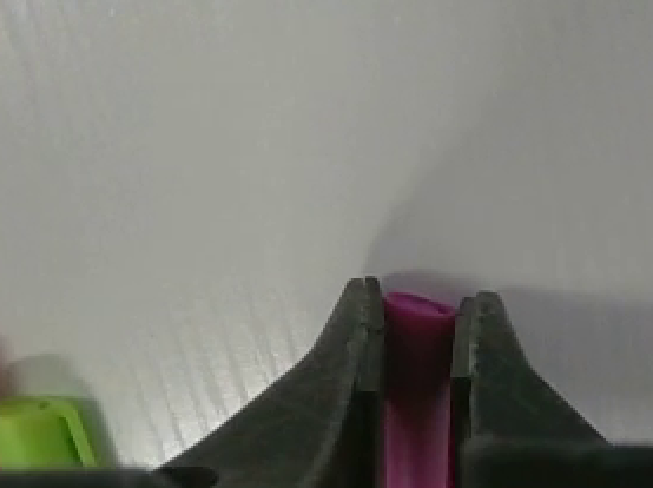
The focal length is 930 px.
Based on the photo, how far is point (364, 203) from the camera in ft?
0.48

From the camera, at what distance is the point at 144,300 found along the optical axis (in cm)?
15.9

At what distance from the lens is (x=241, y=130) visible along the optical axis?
148 millimetres

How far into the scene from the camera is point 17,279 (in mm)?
162

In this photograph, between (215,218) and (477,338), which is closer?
(477,338)

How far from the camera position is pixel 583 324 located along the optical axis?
0.15m

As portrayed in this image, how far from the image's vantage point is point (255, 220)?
0.15 m

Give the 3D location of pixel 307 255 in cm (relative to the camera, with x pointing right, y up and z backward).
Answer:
(-0.3, -0.2, -15.2)

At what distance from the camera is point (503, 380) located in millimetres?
101

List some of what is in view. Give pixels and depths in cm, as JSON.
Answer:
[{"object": "magenta cap", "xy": [420, 418], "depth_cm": 14.3}]

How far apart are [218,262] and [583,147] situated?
0.06 metres

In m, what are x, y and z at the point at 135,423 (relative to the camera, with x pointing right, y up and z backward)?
(-0.031, -0.030, -0.164)

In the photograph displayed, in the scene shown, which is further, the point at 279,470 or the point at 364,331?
the point at 364,331

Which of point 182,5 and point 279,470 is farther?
point 182,5

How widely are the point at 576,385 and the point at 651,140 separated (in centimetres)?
4.2

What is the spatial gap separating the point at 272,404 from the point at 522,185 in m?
0.06

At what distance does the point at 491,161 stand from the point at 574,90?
0.02 meters

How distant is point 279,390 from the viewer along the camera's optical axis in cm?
10.5
